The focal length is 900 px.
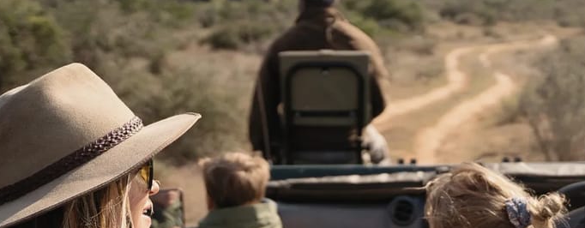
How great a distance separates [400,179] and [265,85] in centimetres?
241

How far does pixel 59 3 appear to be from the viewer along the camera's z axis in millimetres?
26824

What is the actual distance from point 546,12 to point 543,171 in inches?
1069

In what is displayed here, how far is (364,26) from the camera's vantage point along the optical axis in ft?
70.1

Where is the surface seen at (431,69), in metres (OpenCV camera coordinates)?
(2.64, -0.84, 16.99)

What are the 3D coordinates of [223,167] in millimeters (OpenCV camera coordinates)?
(-262, 206, 3523)

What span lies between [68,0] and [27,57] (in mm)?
19486

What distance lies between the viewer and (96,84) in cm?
171

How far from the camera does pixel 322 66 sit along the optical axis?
567 cm

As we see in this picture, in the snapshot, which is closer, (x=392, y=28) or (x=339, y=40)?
(x=339, y=40)

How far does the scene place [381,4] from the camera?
87.3 feet

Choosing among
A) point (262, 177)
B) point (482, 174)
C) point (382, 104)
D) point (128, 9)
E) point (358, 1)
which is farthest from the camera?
point (358, 1)

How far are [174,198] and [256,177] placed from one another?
2.46 feet

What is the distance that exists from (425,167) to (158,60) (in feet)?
36.6

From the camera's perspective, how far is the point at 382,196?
3.73m

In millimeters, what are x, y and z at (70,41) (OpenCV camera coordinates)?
(-3180, -1052, 13473)

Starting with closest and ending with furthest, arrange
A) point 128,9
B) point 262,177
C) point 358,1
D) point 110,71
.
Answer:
point 262,177
point 110,71
point 128,9
point 358,1

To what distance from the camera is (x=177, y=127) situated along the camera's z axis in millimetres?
1742

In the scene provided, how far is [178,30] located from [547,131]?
13.6 m

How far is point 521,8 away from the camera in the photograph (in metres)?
30.7

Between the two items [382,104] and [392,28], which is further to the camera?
[392,28]

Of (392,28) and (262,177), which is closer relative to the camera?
(262,177)

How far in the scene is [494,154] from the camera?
35.1ft
